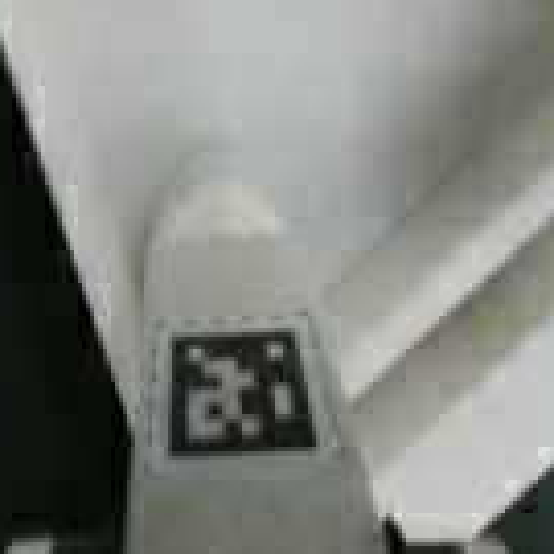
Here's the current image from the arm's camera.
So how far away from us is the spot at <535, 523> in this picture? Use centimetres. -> 19.7 cm
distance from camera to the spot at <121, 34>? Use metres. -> 0.152 m
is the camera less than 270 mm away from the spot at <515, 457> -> yes
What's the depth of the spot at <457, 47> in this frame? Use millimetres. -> 170 mm
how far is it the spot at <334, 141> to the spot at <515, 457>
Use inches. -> 2.4 in
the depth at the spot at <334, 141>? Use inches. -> 6.6 in
